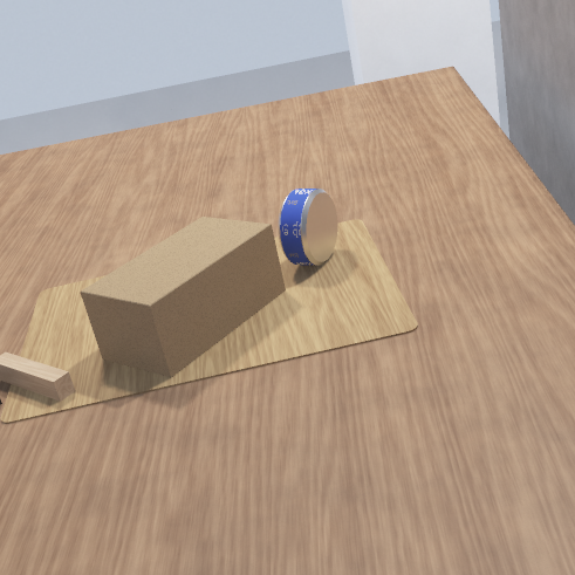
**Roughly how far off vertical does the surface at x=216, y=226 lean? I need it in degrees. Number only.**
90

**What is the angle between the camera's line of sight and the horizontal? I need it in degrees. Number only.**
25

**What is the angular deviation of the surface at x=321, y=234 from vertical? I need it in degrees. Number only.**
0

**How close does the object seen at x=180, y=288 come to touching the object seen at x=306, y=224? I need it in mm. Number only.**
27

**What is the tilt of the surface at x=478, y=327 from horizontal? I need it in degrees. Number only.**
0

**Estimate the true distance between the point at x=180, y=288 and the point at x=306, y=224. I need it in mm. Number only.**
184

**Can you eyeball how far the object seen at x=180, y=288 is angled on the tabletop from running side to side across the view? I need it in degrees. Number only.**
53

